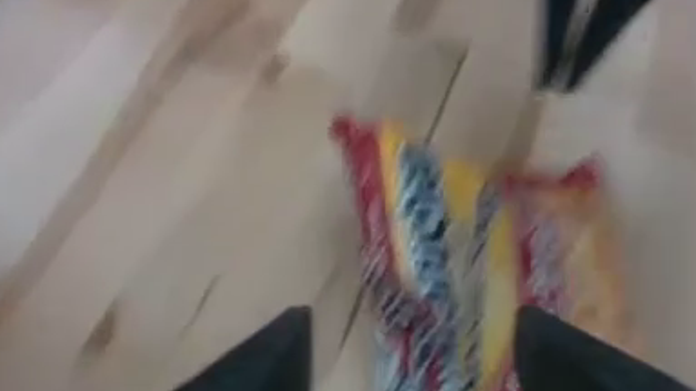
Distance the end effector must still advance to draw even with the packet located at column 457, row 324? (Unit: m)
0.067 metres
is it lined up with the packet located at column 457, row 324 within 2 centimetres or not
no
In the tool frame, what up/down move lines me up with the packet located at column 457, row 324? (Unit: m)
down by 0.036 metres
